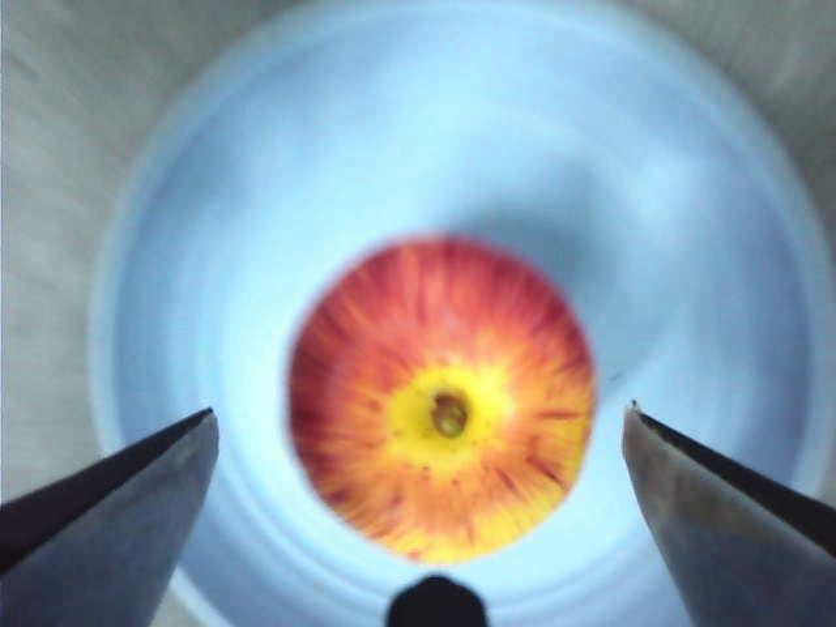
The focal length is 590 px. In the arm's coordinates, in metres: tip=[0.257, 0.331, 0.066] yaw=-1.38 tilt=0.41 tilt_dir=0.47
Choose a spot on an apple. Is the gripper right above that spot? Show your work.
Apple: at (443, 399)
Spot straight below the gripper: (427, 425)
Error right in the picture ≈ 0.005 m
Error up in the picture ≈ 0.008 m
Picture right, in the arm's axes = (cos(yaw), sin(yaw)) = (cos(-1.38), sin(-1.38)) = (0.190, -0.982)
Picture up, in the arm's axes = (-sin(yaw), cos(yaw)) = (0.982, 0.190)
Move = error right · picture right + error up · picture up = 0.005 · (0.190, -0.982) + 0.008 · (0.982, 0.190) = (0.009, -0.003) m
Goal = tip + move = (0.257, 0.331) + (0.009, -0.003) = (0.266, 0.328) m
Distance to move = √(0.009² + (-0.003)²) = 0.009 m
Lined up (within 0.02 m)? 0.009 < 0.02, so yes
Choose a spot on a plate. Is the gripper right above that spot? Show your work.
Plate: at (237, 171)
Spot straight below the gripper: (427, 425)
Error right in the picture ≈ -0.069 m
Error up in the picture ≈ 0.071 m
Picture right, in the arm's axes = (cos(yaw), sin(yaw)) = (cos(-1.38), sin(-1.38)) = (0.190, -0.982)
Picture up, in the arm's axes = (-sin(yaw), cos(yaw)) = (0.982, 0.190)
Move = error right · picture right + error up · picture up = -0.069 · (0.190, -0.982) + 0.071 · (0.982, 0.190) = (0.057, 0.081) m
Goal = tip + move = (0.257, 0.331) + (0.057, 0.081) = (0.314, 0.412) m
Distance to move = √(0.057² + 0.081²) = 0.099 m
Lined up (within 0.02 m)? 0.099 ≥ 0.02, so no
